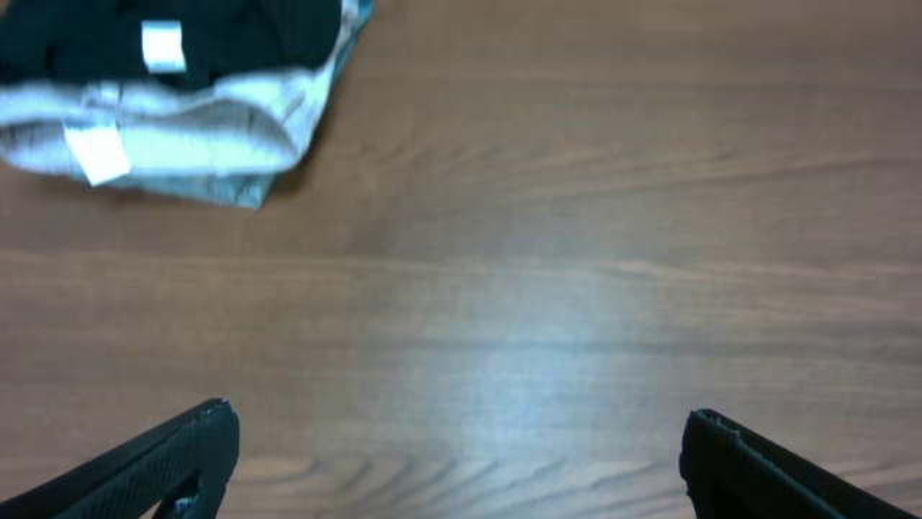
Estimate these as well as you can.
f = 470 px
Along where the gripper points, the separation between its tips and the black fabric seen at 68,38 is 32.1 cm.
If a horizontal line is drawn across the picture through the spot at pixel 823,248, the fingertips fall below it.
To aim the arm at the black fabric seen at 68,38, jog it 30.1 cm left and 6.9 cm up.
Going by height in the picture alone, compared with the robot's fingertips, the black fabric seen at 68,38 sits higher.
